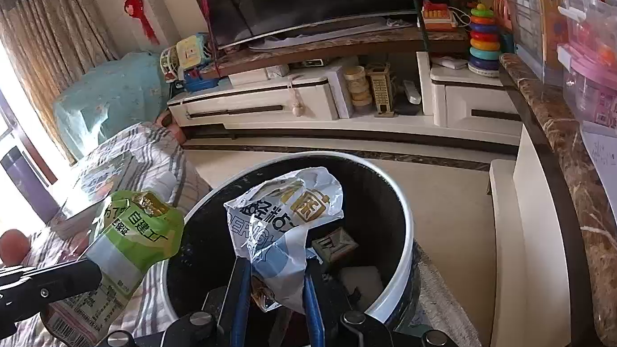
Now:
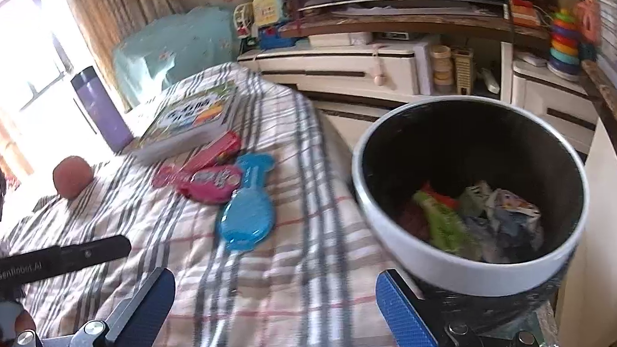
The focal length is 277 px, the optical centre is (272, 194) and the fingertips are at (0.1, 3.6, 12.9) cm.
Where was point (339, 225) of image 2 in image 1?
[155, 302]
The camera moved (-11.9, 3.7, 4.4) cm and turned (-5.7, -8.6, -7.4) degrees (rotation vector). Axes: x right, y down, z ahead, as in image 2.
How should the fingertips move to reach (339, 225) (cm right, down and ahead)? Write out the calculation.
Match in image 1: (155, 302)
Lens distortion: too large to triangulate
Estimated depth: about 17.9 cm
Right of the camera = (x - centre x) * depth / focal length = (339 - 272) * 17.9 / 277 = 4.3 cm
Down from the camera = (y - centre y) * depth / focal length = (225 - 194) * 17.9 / 277 = 2.0 cm
Offset = (right, down, depth) - fingertips = (4.3, 2.0, 17.9) - (0.1, 3.6, 12.9) = (4.2, -1.6, 5.0) cm
Would closing now pinch that exact spot? no
